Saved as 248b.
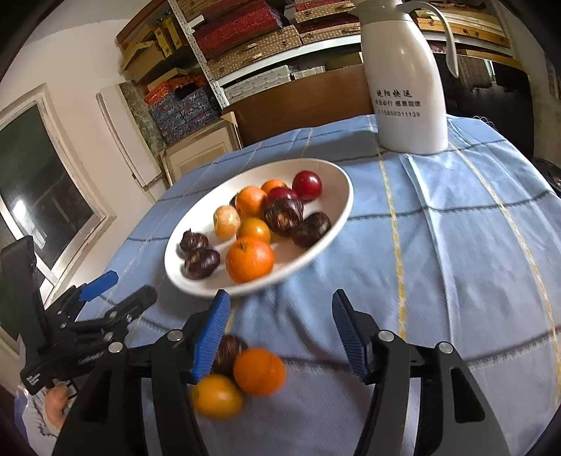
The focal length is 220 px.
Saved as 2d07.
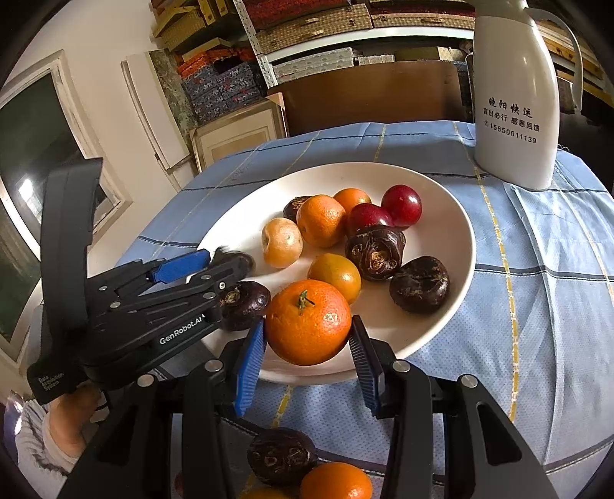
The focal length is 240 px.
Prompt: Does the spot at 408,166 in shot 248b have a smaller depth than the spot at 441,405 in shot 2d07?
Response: No.

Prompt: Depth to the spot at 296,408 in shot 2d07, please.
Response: Approximately 13.4 cm.

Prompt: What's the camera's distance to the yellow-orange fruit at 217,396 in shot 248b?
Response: Approximately 11.4 cm.

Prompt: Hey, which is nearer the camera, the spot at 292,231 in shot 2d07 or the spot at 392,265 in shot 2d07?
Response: The spot at 392,265 in shot 2d07.

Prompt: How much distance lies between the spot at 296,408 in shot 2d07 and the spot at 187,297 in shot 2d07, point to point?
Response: Approximately 9.8 cm.

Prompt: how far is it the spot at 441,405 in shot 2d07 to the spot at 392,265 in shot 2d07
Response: Approximately 11.1 cm.

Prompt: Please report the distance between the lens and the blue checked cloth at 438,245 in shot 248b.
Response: Approximately 16.8 cm.

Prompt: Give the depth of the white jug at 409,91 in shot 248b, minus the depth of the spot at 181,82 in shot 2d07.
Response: -80.3 cm.

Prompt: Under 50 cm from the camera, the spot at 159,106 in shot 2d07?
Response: No.

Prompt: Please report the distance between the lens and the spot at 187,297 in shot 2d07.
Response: Approximately 11.4 cm.

